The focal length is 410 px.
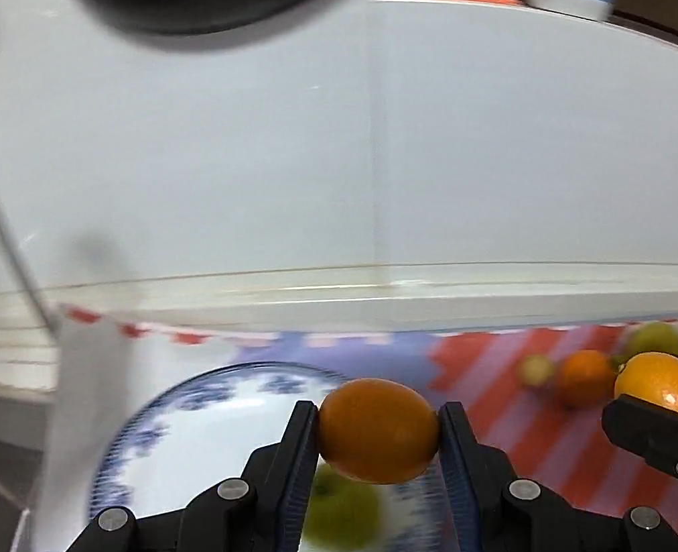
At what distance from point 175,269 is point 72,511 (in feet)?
0.649

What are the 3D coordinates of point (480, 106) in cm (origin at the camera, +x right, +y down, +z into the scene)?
(8.4, -10.5, 22.6)

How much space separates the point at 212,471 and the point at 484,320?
0.736ft

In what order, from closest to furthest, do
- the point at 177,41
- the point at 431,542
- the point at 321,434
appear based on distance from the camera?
the point at 321,434, the point at 431,542, the point at 177,41

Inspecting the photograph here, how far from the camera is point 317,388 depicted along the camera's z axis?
0.273 metres

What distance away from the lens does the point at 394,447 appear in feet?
0.322

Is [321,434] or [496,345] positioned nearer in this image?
[321,434]

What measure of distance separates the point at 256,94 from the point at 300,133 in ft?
0.124

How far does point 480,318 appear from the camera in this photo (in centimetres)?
30.2

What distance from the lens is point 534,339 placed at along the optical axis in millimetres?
292

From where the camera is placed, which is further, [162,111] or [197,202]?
[197,202]

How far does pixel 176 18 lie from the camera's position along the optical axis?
0.606 ft

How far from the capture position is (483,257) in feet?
0.953

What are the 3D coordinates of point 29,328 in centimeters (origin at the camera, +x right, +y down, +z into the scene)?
(-32.3, 4.6, 33.7)

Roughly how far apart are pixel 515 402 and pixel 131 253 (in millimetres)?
310

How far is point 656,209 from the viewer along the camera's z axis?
25.1cm

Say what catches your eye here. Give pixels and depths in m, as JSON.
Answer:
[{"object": "green fruit", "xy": [342, 512], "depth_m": 0.169}, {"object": "blue-and-white plate", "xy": [181, 443], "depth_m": 0.247}]

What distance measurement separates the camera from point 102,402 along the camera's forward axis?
250 mm
